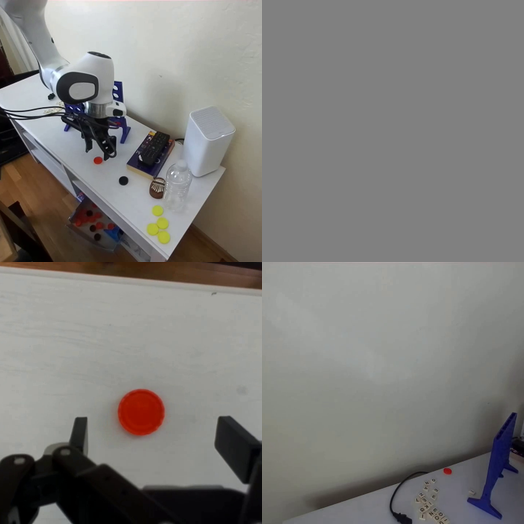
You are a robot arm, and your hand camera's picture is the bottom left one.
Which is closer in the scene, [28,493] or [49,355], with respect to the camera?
[28,493]

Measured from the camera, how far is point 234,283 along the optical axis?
32.60 inches

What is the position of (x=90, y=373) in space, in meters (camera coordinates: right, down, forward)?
(-0.028, -0.014, 0.184)

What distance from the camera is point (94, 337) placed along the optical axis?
183 millimetres

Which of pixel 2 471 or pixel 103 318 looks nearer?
pixel 2 471

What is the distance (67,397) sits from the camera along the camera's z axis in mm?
184

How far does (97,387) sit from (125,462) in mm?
58

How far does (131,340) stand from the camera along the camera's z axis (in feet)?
0.609

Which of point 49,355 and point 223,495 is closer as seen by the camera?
point 223,495

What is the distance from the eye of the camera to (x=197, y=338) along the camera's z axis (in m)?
0.190

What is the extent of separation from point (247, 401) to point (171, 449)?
0.063m

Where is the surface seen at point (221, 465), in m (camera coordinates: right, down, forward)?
(0.064, 0.052, 0.198)

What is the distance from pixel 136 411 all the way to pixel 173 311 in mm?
73

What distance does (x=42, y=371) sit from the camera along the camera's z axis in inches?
7.13

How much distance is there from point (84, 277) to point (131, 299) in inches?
1.36

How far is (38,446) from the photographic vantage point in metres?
0.184

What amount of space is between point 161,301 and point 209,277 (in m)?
0.726

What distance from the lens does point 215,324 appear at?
7.50 inches

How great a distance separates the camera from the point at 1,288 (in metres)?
0.175

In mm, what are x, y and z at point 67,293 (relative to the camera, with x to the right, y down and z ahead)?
(-44, -68, 179)

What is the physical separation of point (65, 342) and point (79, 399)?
41mm
